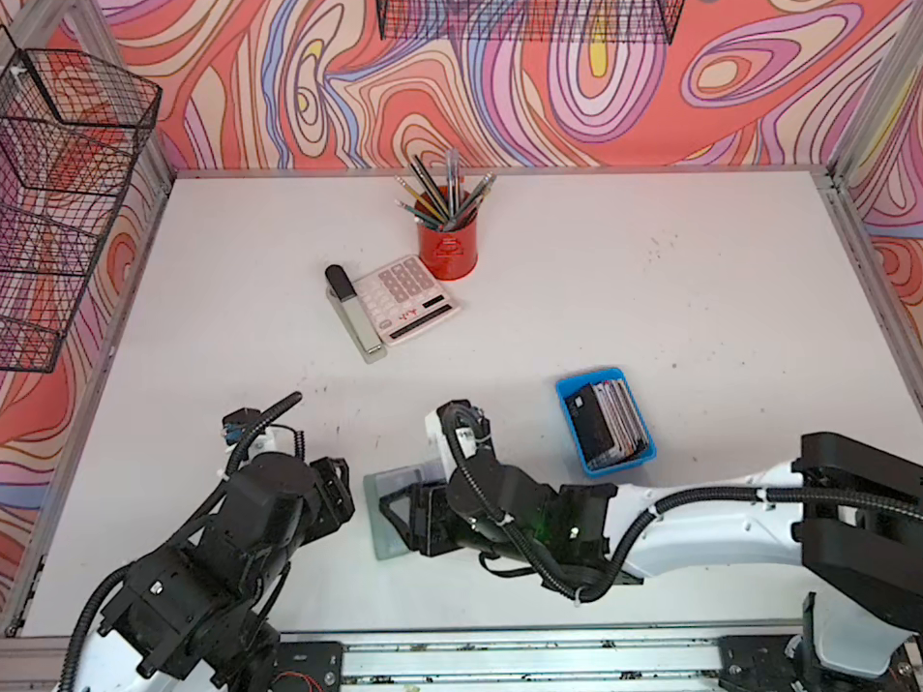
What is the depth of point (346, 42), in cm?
109.0
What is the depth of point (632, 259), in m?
1.125
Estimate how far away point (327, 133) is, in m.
1.224
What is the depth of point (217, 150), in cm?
124.6
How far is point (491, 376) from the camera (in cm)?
99.7
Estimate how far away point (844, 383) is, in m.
0.981
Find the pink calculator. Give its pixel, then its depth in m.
(401, 300), 1.037 m
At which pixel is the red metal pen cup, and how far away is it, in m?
(452, 255), 1.046 m
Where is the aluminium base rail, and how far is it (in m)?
(354, 676), 0.759 m
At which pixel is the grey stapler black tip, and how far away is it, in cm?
(340, 288), 102.2 cm
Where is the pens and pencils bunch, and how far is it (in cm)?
(451, 210), 106.3 cm
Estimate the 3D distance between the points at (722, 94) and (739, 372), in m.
0.466
